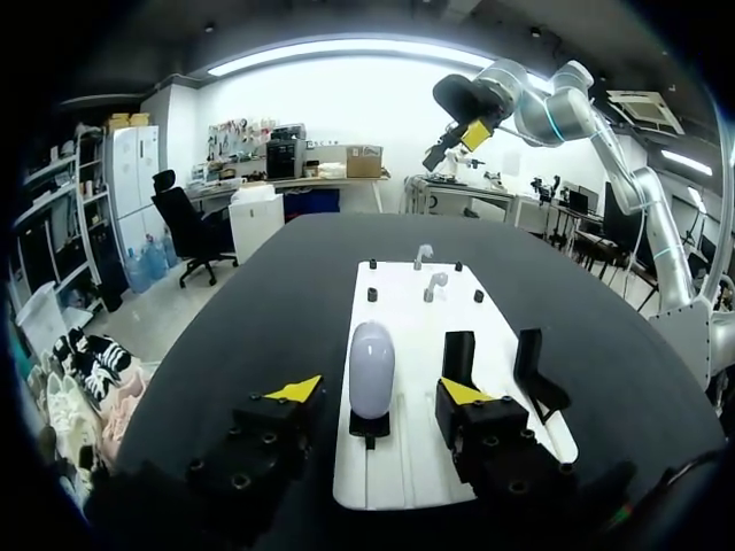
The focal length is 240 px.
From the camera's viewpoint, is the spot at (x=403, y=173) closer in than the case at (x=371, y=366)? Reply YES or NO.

NO

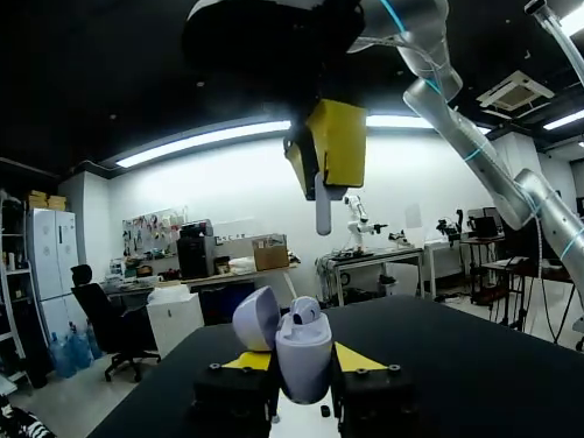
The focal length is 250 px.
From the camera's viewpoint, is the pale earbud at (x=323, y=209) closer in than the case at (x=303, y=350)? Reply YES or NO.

NO

